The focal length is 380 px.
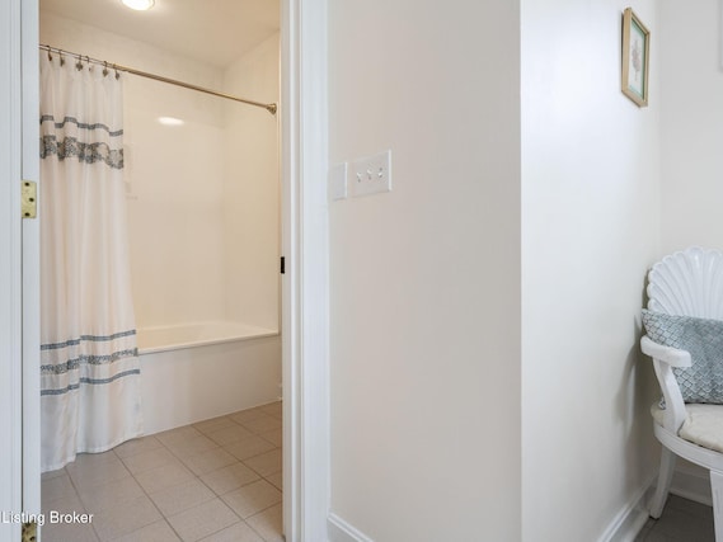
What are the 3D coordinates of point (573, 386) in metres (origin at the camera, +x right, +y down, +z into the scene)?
(0.62, 0.34, 1.10)

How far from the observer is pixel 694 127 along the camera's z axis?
1.66 m

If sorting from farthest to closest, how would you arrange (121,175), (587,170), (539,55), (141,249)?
(141,249)
(121,175)
(587,170)
(539,55)

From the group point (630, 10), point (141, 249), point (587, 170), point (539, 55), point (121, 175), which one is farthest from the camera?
point (141, 249)

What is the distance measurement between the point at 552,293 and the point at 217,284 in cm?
300

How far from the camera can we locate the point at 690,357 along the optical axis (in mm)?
1257

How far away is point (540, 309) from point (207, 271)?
9.85ft

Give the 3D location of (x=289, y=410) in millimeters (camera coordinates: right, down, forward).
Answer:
(-257, 494, 1325)

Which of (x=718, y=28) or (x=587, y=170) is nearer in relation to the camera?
(x=587, y=170)

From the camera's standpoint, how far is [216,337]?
119 inches

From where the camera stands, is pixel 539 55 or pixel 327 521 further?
pixel 327 521

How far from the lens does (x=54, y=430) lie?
1880 millimetres

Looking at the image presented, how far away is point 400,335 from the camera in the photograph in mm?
1096

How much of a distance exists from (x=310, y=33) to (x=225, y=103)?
7.93ft

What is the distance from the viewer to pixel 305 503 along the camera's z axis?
4.24 ft

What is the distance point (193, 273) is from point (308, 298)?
234cm

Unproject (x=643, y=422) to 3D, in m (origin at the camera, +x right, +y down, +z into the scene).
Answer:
(1.19, 0.64, 1.61)

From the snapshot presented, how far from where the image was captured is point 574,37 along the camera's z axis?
1.10 meters

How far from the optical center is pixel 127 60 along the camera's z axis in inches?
112

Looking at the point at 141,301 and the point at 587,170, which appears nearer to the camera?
the point at 587,170

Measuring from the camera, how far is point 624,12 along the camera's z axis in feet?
4.62

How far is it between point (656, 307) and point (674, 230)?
1.48 ft

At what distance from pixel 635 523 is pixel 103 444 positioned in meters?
2.52
